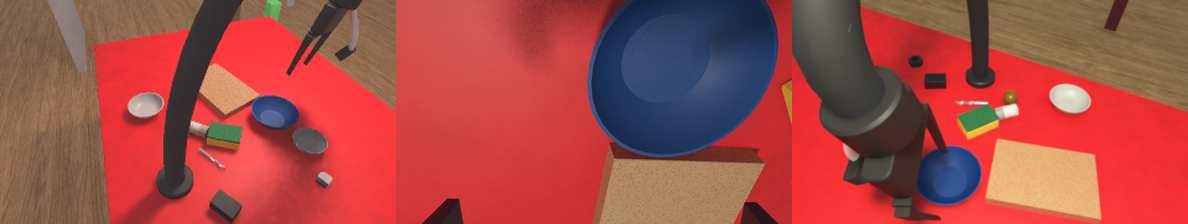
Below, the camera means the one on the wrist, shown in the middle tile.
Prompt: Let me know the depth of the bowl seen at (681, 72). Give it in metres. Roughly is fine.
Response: 0.24 metres

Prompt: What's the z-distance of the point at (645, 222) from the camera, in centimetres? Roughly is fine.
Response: 30 centimetres

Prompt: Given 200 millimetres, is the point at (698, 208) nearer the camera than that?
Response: No

